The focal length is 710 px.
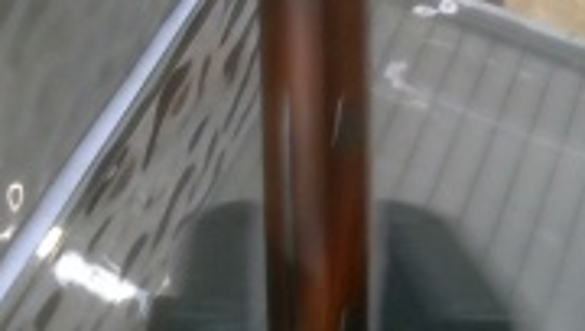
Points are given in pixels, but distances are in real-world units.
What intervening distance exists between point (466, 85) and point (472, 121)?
1.3 cm

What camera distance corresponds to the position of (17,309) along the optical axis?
0.187 m

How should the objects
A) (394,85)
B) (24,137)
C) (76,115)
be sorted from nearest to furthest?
(24,137)
(76,115)
(394,85)

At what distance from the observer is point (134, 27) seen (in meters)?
0.215

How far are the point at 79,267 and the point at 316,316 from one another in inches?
4.95

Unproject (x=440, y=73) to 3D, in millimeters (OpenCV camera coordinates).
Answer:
(48, -30, 235)

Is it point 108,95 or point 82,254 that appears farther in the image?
point 108,95

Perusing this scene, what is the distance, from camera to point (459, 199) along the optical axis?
0.214 meters

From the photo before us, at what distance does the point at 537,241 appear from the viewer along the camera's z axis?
20.9 centimetres

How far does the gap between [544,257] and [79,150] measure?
140mm

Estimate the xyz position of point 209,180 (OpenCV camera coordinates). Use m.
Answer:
(-0.025, 0.005, 0.208)

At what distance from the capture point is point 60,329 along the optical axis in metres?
0.186

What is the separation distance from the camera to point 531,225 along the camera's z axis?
0.211 metres

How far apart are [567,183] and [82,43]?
0.484ft

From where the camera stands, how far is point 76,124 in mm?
203

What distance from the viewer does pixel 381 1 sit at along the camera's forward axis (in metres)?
0.247

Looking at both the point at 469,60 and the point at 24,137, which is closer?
the point at 24,137
